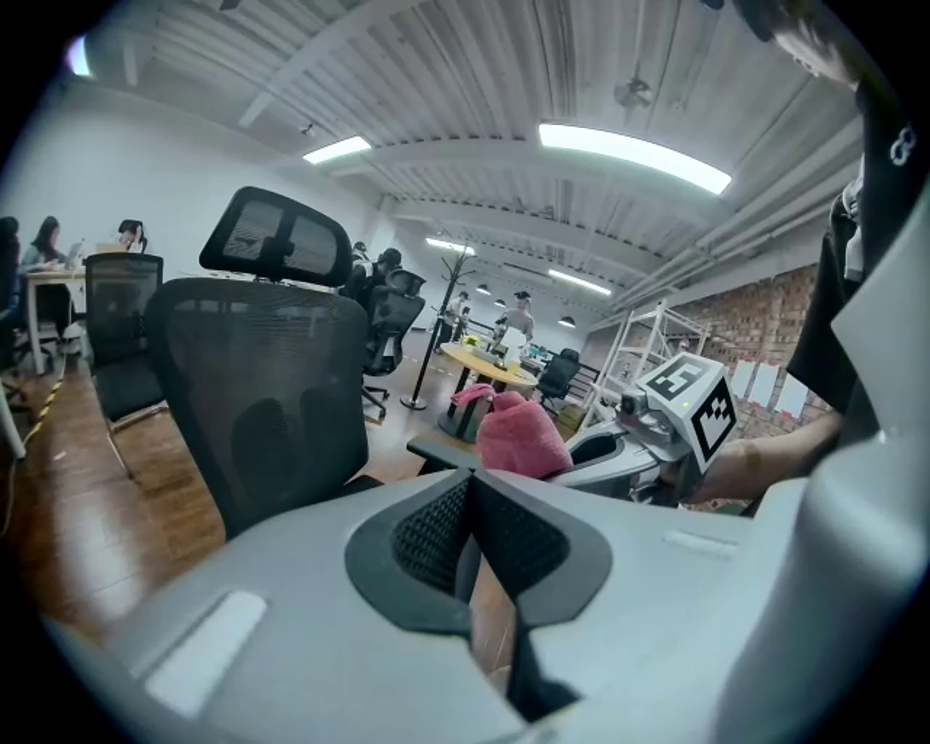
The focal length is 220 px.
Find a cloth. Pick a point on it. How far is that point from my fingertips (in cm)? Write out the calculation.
Where the fingertips would meet: at (481, 470), depth: about 11.0 cm
Cloth: at (516, 436), depth: about 18.1 cm
Forward = object depth - fingertip depth = 18.1 - 11.0 = 7.1 cm
Right of the fingertips: about 3.5 cm
Down from the fingertips: about 0.4 cm
Distance = sqrt(forward^2 + right^2 + down^2) = sqrt(7.1^2 + 3.5^2 + 0.4^2) = 7.9 cm
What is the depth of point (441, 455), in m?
0.555
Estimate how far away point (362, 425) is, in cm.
54.0
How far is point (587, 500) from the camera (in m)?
0.072
